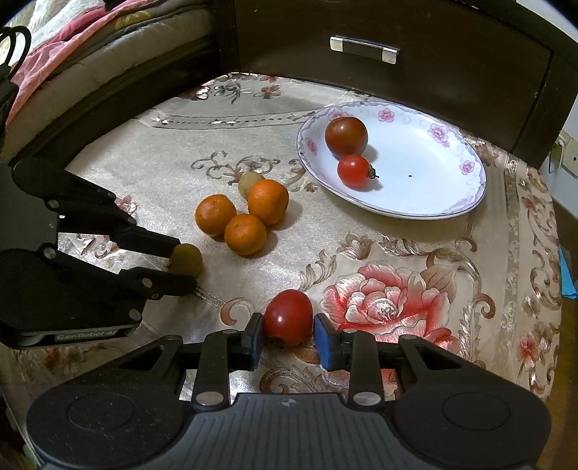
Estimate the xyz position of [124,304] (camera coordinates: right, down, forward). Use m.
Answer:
(-0.087, 0.026, 0.120)

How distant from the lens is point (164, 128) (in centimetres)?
30.7

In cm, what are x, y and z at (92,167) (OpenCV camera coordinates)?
(-25.9, -11.5, 26.7)

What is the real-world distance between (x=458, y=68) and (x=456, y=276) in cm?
24.7

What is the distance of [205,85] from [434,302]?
45.5 centimetres

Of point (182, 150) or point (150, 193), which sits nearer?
point (150, 193)

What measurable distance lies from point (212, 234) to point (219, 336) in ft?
0.404

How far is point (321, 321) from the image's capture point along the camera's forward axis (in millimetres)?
119

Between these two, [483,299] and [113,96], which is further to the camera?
[113,96]

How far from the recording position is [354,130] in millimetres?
215

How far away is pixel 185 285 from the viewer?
0.565 ft

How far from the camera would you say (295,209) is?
22.3 cm

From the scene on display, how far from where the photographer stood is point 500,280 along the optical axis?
168 mm

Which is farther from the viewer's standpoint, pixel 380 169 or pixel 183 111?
pixel 183 111

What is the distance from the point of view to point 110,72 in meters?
0.248

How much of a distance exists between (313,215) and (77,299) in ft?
0.584

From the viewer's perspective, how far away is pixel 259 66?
0.361m

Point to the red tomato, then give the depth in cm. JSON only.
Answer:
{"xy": [288, 316], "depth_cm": 13.1}
